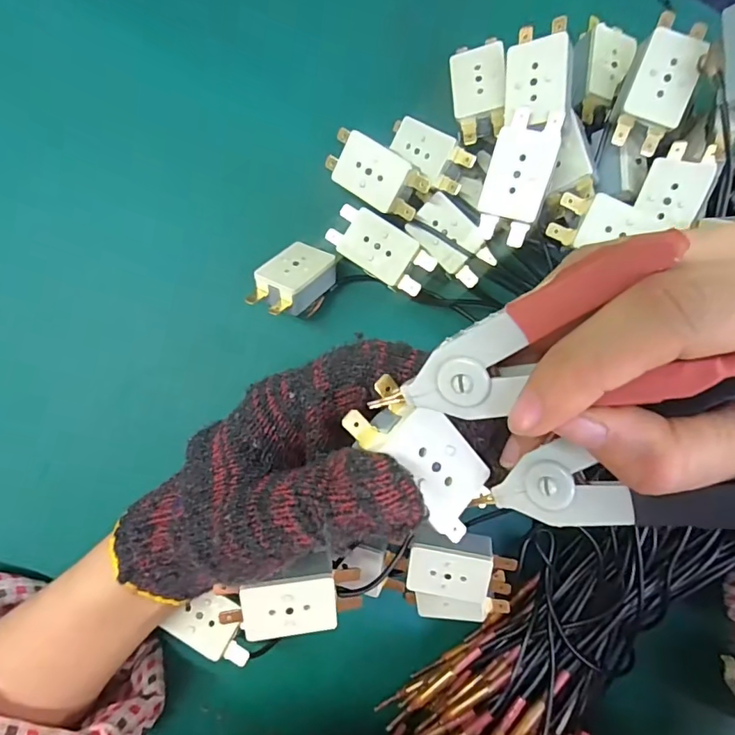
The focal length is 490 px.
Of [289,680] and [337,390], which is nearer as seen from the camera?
[337,390]

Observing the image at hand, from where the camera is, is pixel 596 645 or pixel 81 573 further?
pixel 596 645

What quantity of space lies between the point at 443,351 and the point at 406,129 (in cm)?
18.3

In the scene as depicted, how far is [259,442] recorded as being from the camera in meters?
0.171

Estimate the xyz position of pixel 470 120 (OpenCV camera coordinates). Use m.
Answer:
(0.052, -0.126, 0.247)

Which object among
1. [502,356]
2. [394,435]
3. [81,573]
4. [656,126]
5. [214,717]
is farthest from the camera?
[214,717]

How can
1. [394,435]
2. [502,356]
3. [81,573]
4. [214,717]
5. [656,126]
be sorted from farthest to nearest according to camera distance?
[214,717] > [656,126] > [81,573] > [394,435] > [502,356]

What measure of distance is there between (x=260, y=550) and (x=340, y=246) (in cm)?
16.3

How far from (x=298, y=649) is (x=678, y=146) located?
0.327 meters

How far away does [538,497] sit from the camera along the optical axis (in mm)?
147

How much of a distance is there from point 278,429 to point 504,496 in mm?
79

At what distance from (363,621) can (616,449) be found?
0.206 m

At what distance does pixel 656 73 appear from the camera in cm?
22.4

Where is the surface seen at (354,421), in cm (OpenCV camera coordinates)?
(-0.4, 1.7, 15.0)

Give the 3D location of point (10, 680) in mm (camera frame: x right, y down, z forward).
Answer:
(-151, 132, 205)

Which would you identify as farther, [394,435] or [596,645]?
[596,645]

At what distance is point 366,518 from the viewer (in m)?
0.136

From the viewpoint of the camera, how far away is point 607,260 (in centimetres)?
10.9

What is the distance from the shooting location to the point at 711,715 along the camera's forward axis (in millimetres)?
287

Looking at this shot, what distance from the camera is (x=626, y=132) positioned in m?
0.233

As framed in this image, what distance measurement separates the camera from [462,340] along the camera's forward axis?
13.1 centimetres

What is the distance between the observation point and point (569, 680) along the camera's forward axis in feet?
0.790

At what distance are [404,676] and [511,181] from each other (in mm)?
266
